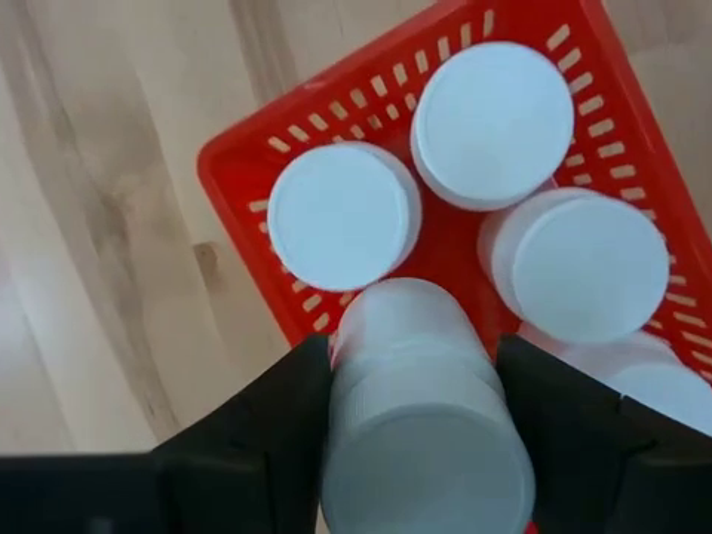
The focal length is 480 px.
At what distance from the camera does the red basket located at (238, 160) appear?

13.8 centimeters or so.

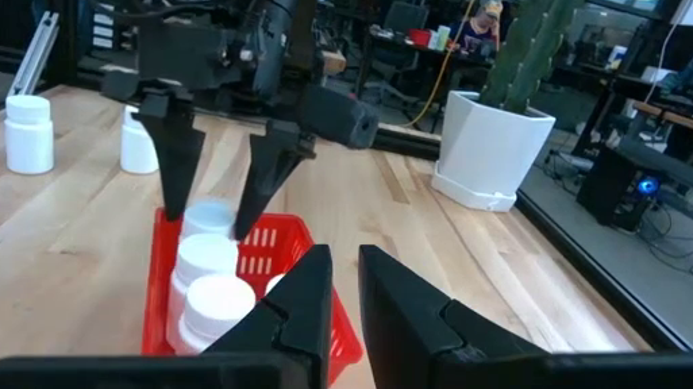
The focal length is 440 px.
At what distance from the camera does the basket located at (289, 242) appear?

35.4 centimeters or so.

